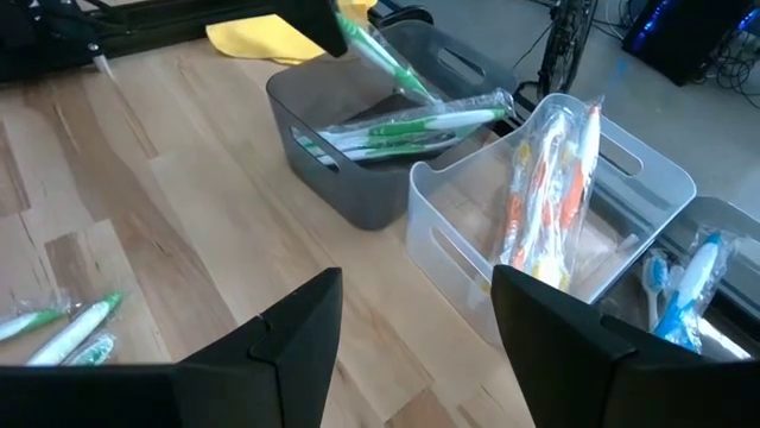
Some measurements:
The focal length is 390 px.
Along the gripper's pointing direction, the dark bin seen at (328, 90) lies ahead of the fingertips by 0.325 metres.
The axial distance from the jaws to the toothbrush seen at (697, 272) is 0.145 metres.
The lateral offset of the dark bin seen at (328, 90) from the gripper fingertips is 0.073 metres left.
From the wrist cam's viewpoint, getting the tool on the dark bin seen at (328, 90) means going up.
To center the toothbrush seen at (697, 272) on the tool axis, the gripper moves 0.211 metres right and 0.079 metres down.
